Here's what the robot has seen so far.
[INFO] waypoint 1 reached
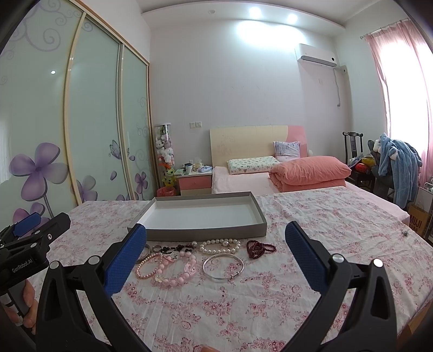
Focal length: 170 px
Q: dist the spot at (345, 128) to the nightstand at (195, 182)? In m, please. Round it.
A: 2.9
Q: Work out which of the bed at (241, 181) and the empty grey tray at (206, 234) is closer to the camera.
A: empty grey tray
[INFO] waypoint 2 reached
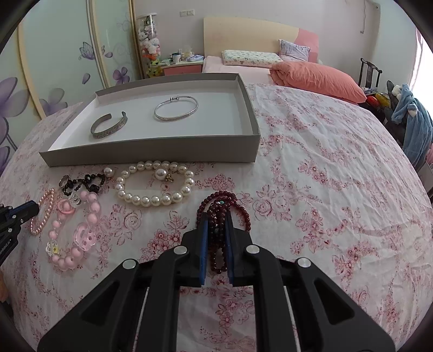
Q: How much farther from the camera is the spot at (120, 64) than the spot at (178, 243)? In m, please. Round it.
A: 1.2
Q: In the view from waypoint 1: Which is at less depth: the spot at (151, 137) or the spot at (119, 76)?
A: spot at (119, 76)
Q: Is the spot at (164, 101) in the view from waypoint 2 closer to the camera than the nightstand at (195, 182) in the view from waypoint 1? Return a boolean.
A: True
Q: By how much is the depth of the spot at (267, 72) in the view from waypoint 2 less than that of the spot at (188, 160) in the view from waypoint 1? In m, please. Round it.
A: 1.2
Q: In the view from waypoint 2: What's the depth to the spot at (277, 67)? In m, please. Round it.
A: 1.1
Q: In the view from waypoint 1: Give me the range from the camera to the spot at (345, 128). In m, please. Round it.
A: 2.3
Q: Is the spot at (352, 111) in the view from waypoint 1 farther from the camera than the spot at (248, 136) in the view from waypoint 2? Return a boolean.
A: True
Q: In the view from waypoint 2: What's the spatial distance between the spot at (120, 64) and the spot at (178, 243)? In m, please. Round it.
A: 2.0
